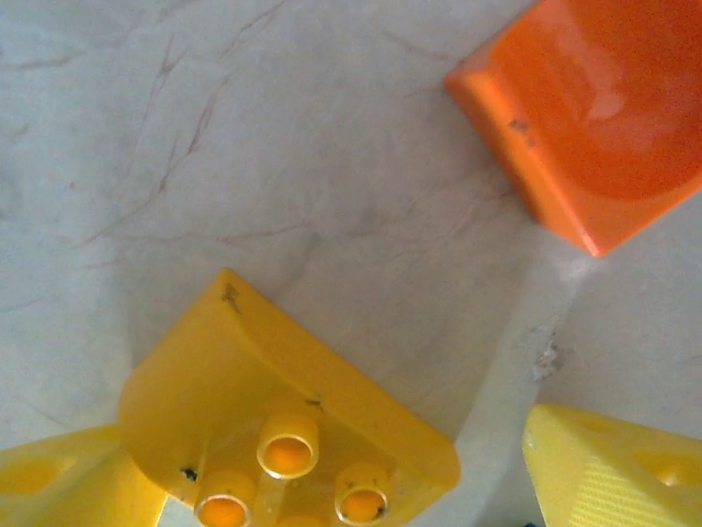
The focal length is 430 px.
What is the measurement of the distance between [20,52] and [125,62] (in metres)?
0.015

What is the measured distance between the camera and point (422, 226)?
77 mm

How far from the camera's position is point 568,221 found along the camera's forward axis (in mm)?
61

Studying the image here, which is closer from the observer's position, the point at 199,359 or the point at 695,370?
the point at 199,359

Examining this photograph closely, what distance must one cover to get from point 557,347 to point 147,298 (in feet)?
0.267

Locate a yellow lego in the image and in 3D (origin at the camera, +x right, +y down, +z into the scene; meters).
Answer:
(275, 412), at (-0.011, 0.023, 0.067)

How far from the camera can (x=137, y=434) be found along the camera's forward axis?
0.071m

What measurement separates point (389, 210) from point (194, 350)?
0.040 m

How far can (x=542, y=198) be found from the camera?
0.064 metres

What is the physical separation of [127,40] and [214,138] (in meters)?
0.019

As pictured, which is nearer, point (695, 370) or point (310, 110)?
point (310, 110)

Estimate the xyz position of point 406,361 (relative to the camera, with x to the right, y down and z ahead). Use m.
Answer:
(0.012, 0.020, 0.087)

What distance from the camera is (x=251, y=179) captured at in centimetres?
7.3

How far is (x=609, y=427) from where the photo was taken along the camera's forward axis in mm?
77

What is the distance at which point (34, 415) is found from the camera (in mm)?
88

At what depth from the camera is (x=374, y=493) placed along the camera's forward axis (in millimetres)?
71

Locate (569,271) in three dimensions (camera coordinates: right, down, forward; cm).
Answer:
(4.3, 0.1, 8.2)
